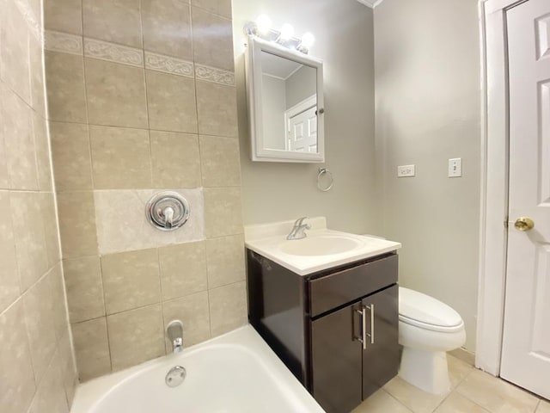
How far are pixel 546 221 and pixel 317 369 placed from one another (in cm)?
127

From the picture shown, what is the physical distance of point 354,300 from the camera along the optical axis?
97 centimetres

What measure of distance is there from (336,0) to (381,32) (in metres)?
0.42

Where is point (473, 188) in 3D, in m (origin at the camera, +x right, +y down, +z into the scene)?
(1.15, -0.10, 1.30)

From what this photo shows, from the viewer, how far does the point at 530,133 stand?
3.58 feet

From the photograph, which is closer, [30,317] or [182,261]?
[30,317]

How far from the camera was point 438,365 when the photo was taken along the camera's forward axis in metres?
1.20

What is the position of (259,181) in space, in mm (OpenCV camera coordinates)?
(-94, -145, 1333)

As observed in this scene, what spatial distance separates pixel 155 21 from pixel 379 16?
65.1 inches

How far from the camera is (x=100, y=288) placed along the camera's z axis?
883 mm

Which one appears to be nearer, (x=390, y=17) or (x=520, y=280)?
(x=520, y=280)

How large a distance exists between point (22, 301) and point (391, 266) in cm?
129

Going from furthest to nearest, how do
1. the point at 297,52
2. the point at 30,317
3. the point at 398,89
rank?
the point at 398,89
the point at 297,52
the point at 30,317

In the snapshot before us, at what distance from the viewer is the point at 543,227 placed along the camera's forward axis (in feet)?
3.55

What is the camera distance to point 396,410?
1115mm

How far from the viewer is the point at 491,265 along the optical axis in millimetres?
1249

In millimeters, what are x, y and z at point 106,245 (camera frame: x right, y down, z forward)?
(-665, 154, 888)

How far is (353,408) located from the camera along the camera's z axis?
1.03m

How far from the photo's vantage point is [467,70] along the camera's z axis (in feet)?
4.25

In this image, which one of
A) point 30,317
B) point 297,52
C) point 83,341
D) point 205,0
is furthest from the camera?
point 297,52

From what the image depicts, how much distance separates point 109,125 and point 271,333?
1148 mm

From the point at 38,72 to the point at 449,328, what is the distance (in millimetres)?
1936

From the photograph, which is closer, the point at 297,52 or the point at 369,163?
the point at 297,52
